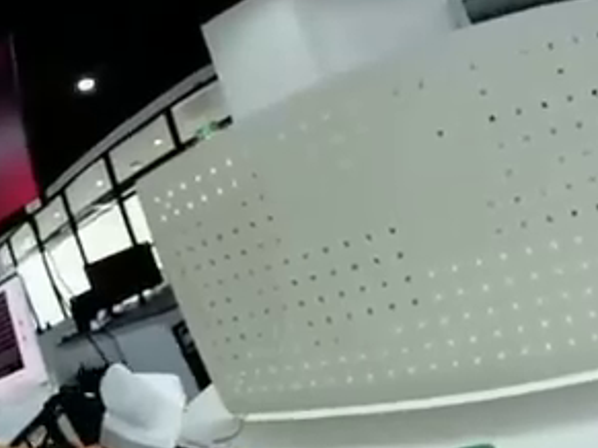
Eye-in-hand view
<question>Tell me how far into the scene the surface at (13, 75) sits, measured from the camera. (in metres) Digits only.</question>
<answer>0.611</answer>
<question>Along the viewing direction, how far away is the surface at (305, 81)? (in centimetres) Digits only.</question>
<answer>272.8</answer>
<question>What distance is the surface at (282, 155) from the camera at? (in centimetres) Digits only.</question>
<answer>46.8</answer>
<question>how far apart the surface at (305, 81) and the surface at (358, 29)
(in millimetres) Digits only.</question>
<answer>547</answer>
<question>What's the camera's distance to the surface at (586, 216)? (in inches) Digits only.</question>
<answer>13.4</answer>
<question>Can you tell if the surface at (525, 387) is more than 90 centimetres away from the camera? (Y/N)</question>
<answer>N</answer>
